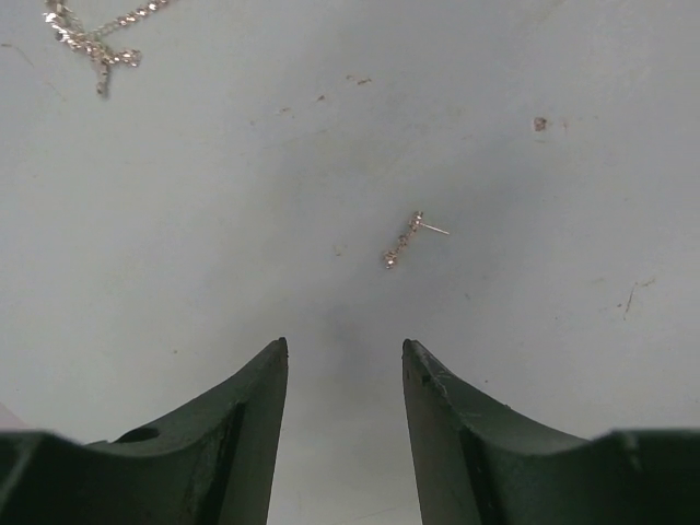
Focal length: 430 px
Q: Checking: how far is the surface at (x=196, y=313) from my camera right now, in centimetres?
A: 23.3 centimetres
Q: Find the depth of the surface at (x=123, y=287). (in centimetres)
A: 24.2 centimetres
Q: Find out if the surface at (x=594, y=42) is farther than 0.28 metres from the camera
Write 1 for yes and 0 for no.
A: 0
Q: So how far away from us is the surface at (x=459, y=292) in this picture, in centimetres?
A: 17.1 centimetres
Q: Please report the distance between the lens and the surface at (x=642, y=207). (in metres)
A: 0.132 metres
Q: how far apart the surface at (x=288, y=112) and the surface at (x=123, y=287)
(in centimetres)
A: 15.5 centimetres
